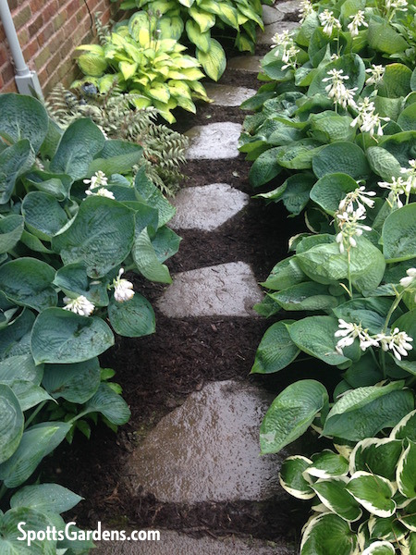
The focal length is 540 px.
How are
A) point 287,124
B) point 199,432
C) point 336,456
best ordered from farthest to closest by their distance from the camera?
point 287,124 → point 199,432 → point 336,456

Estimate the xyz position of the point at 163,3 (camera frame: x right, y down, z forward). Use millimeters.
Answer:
(-306, -1872, 3717)

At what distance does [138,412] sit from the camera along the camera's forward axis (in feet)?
6.48

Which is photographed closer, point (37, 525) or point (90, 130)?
point (37, 525)

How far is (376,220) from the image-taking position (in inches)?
78.6

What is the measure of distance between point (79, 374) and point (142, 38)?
8.16 feet

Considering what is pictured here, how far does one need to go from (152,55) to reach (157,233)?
170 cm

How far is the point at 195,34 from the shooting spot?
12.3 feet

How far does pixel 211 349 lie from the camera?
218 centimetres

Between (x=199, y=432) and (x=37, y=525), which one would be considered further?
(x=199, y=432)

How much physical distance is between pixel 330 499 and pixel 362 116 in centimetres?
135

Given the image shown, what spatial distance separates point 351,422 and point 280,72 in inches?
87.7

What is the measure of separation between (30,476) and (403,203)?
1.70 meters

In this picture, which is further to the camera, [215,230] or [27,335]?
[215,230]

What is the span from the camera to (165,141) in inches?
120

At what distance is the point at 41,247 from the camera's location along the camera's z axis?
182cm

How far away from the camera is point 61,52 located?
10.1 ft

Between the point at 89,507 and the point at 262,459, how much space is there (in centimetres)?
58

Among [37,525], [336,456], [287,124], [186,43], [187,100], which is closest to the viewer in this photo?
[37,525]

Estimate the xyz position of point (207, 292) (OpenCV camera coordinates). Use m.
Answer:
(0.00, 0.07, 2.42)

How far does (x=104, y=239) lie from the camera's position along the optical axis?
1.82 meters

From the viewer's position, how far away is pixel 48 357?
1581 mm

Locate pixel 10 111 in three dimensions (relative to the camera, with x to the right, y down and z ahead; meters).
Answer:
(-0.75, -0.63, 2.06)
